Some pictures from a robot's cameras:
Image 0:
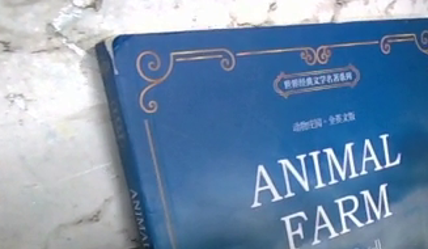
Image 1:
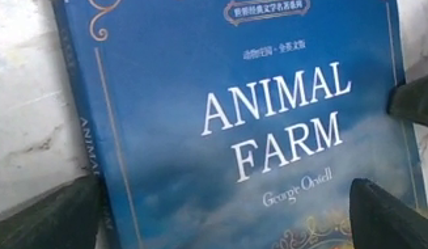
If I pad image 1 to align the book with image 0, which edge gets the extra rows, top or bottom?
top
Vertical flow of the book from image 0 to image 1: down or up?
up
